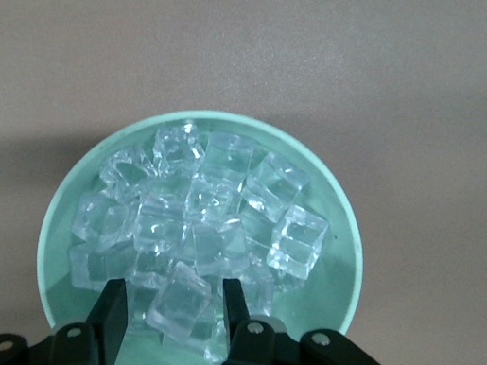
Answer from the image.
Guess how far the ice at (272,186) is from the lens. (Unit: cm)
Depth: 16.5 cm.
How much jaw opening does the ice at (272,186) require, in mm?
About 22 mm, judging by the image.
